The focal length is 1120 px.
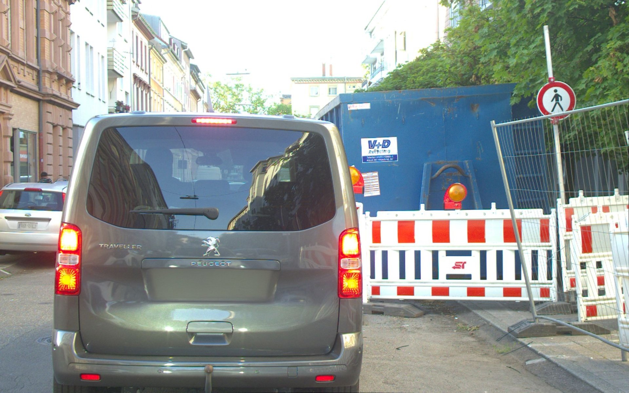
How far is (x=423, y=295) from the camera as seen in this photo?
1245cm

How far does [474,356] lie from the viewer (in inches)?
386

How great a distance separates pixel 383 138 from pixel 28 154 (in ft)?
68.0

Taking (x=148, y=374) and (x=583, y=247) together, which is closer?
(x=148, y=374)

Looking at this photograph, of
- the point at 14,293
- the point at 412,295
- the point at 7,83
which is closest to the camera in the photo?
the point at 412,295

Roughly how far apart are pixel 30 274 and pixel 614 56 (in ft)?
36.0

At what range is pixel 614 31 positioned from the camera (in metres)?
12.7

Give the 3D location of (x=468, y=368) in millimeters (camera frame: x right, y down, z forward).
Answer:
(1283, 1435, 9205)

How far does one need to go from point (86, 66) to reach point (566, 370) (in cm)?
3617

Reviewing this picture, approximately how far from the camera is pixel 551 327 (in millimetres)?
10185

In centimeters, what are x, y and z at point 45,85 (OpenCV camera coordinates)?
(-824, -327, 3470)

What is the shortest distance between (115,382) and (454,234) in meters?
6.69

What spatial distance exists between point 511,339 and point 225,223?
5.08 meters

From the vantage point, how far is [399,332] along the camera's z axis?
37.2 feet

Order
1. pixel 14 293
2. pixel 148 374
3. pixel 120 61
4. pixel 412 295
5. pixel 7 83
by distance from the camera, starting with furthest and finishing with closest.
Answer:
pixel 120 61 > pixel 7 83 > pixel 14 293 > pixel 412 295 > pixel 148 374

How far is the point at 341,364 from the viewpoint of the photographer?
6413mm

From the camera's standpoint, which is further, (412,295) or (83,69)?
(83,69)

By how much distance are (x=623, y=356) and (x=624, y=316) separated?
1.22 meters

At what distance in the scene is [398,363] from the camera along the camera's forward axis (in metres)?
9.38

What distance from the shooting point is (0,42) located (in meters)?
28.4

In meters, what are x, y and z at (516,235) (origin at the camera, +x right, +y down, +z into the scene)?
(2.19, 0.46, 12.07)

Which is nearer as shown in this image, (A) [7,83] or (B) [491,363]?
(B) [491,363]

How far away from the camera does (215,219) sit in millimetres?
6290
